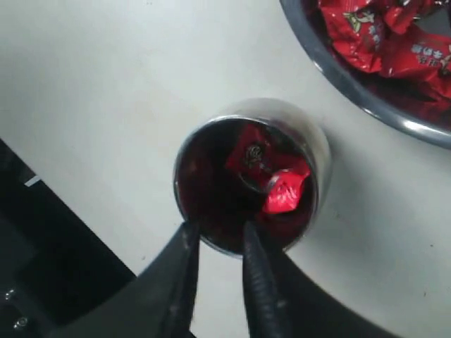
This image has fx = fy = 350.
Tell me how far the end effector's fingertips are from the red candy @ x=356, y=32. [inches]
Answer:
about 5 inches
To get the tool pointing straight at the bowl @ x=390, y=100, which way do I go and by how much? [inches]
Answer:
3 inches to the right, 1 inch up
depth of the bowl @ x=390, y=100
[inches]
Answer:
about 7 inches
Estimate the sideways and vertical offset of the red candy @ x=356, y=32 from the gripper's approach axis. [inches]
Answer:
2 inches to the right, 3 inches up
